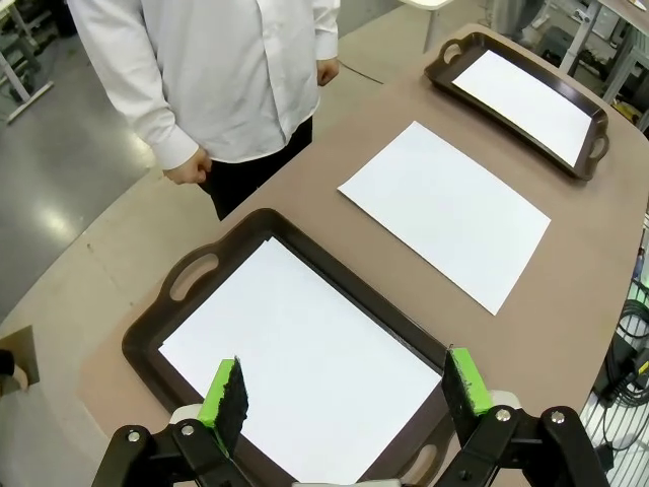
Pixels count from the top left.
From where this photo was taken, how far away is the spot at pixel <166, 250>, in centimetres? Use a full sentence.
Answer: The spot at pixel <166, 250> has a depth from the camera of 143cm.
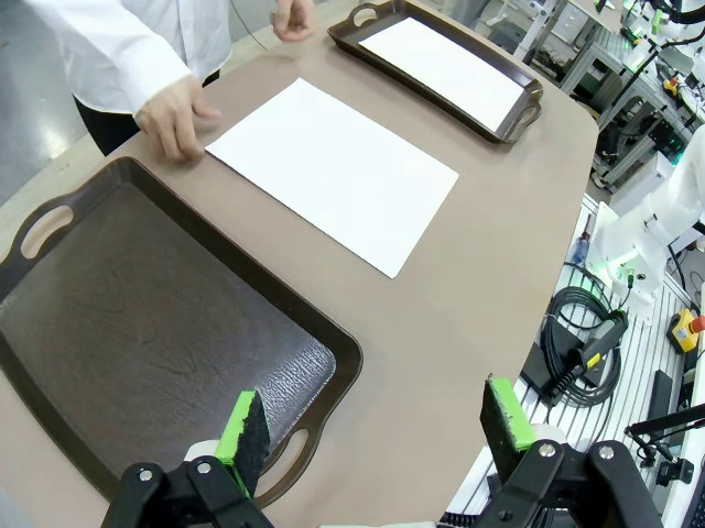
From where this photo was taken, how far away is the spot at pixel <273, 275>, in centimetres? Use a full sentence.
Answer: The spot at pixel <273, 275> has a depth from the camera of 41cm.
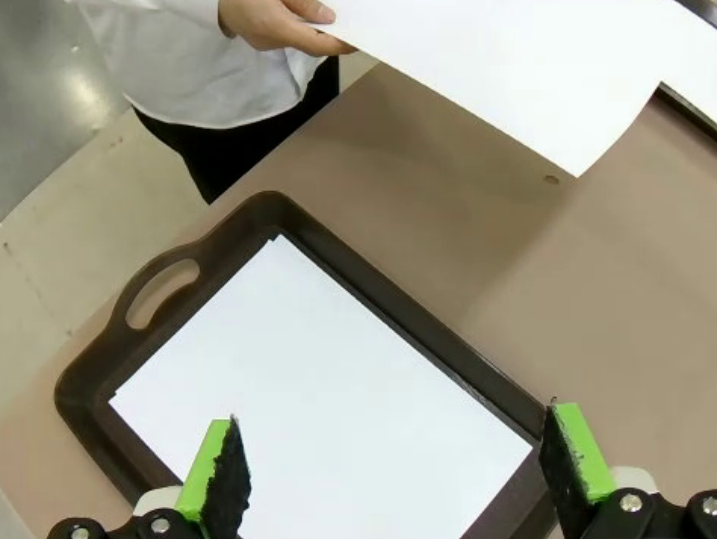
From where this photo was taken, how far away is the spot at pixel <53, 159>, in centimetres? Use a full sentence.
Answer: The spot at pixel <53, 159> has a depth from the camera of 155cm.
